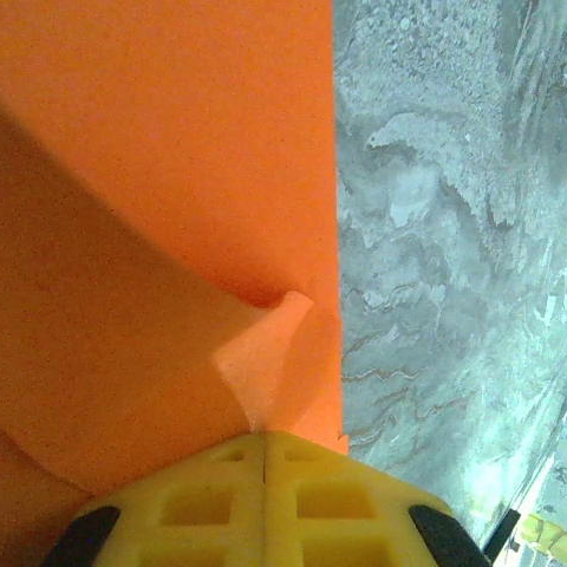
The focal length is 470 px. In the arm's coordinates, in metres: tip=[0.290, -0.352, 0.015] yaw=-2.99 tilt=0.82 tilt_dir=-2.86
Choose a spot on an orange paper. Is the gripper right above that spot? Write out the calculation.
Orange paper: pixel (167, 236)
Where the gripper would land: (256, 456)
Gap right in the image ≈ -0.019 m
Gap up in the image ≈ 0.049 m
Image right, in the arm's axes = (cos(yaw), sin(yaw)) = (cos(-2.99), sin(-2.99)) = (-0.989, -0.151)
Image up, in the arm's axes = (-sin(yaw), cos(yaw)) = (0.151, -0.989)
Move = gap right × image right + gap up × image up = -0.019 × (-0.989, -0.151) + 0.049 × (0.151, -0.989) = (0.026, -0.046) m
Goal = tip + move = (0.290, -0.352) + (0.026, -0.046) = (0.316, -0.398) m
Distance to move = √(0.026² + (-0.046)²) = 0.053 m
Lined up (within 0.02 m)? 0.053 ≥ 0.02, so no
